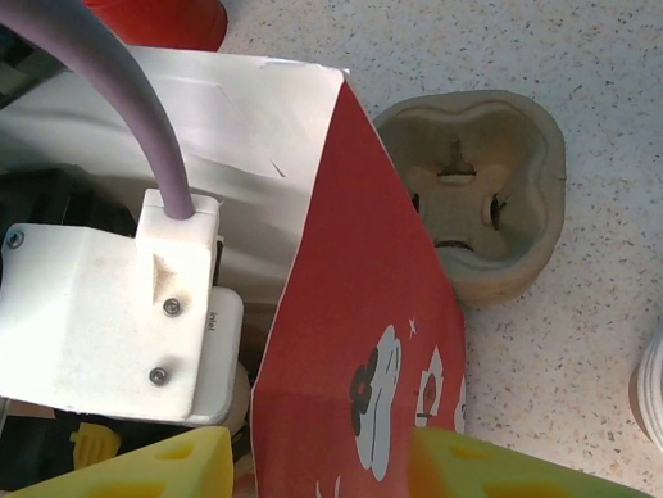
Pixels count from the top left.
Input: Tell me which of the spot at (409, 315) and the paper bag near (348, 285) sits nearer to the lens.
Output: paper bag near (348, 285)
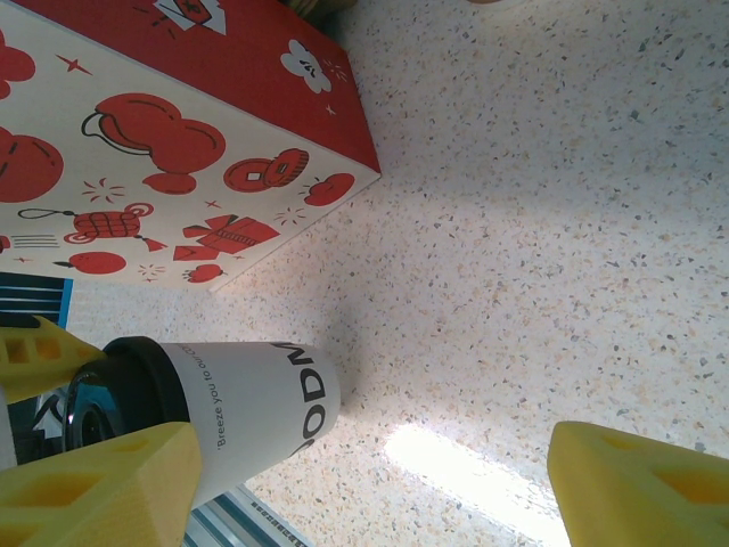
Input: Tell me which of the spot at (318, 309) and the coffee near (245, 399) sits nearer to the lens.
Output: coffee near (245, 399)
